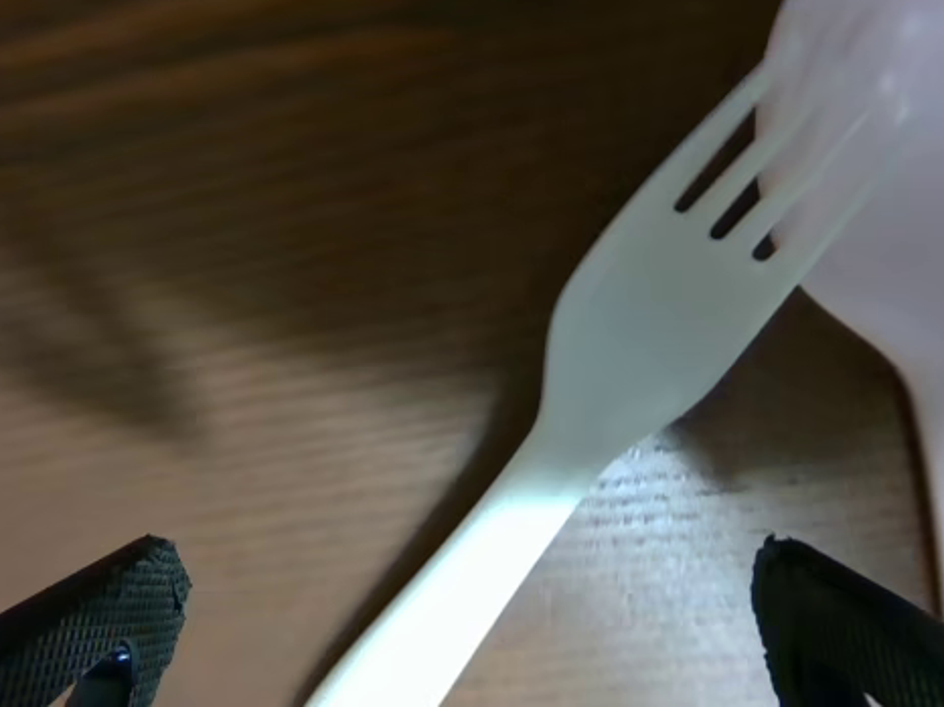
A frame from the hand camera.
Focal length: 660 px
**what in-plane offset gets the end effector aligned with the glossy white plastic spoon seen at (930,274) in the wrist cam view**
6.7 centimetres to the right, 4.0 centimetres up.

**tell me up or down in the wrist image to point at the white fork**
Up.

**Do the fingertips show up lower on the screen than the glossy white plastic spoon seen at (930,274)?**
Yes.

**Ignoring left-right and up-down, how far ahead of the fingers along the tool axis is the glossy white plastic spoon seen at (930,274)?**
1.6 centimetres.

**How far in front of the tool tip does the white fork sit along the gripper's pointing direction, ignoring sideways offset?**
1.9 centimetres.

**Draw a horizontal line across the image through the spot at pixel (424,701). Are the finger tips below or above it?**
Above.

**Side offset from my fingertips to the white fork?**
3.1 centimetres to the right.

